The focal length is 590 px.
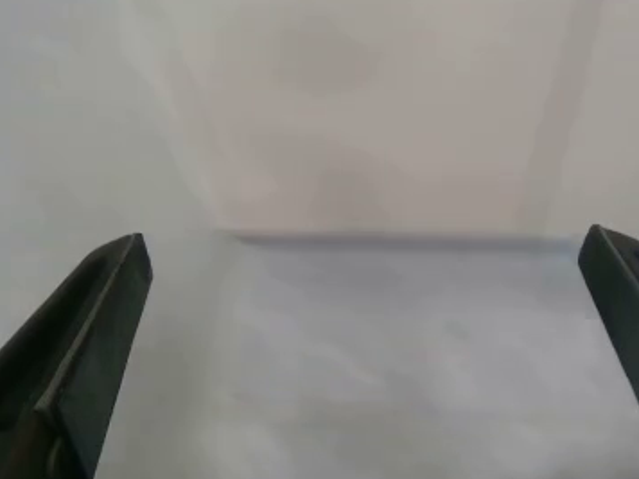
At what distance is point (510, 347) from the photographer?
846 millimetres

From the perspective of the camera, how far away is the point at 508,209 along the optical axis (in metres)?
0.76

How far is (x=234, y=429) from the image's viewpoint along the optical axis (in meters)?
0.82

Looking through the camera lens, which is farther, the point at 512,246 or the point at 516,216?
the point at 512,246

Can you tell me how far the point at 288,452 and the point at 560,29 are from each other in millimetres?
602

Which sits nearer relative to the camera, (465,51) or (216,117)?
(465,51)

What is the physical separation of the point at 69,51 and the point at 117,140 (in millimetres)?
104

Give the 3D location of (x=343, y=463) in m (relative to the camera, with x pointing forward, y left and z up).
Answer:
(0.780, -0.031, -0.300)

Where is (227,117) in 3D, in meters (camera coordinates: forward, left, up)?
(0.658, 0.102, 0.133)

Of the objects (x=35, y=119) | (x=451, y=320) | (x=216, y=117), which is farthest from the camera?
(x=451, y=320)

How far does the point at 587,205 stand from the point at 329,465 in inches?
18.60

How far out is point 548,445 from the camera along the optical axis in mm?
768

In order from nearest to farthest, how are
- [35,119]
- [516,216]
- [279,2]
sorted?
[35,119] → [279,2] → [516,216]

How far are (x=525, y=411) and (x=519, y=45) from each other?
487 millimetres

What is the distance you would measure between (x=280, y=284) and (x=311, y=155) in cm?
29.1

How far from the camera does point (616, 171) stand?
683 millimetres

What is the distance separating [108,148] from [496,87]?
0.39 meters

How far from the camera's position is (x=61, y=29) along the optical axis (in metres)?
0.55

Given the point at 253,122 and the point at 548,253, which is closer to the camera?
the point at 253,122

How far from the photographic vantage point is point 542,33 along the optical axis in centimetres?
54.4

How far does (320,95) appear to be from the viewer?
24.61 inches

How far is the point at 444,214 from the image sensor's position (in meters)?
0.78

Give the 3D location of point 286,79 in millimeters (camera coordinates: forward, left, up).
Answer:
(610, 35, 161)
